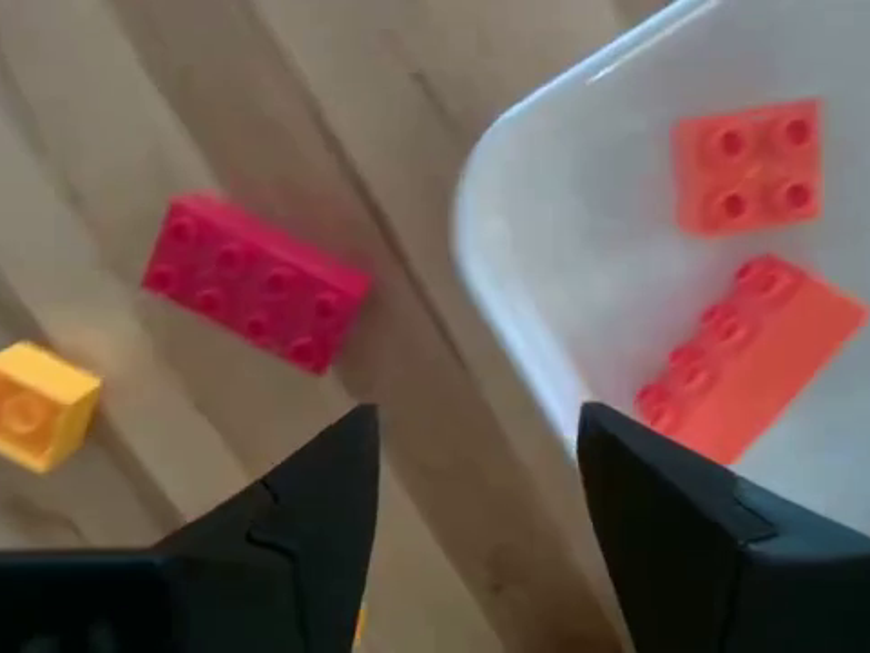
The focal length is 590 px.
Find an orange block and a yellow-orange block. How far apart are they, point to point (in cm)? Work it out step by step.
Orange block: at (778, 327), depth ≈ 15.7 cm
Yellow-orange block: at (33, 396), depth ≈ 19.8 cm
Gap across the image ≈ 22.9 cm
Depth gap = 19.8 − 15.7 = 4.1 cm
Straight-line distance = √(gap across the image² + depth gap²) = √(22.9² + 4.1²) = 23.3 cm
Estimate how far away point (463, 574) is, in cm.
23.5
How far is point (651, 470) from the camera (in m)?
0.08
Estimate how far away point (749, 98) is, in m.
0.17
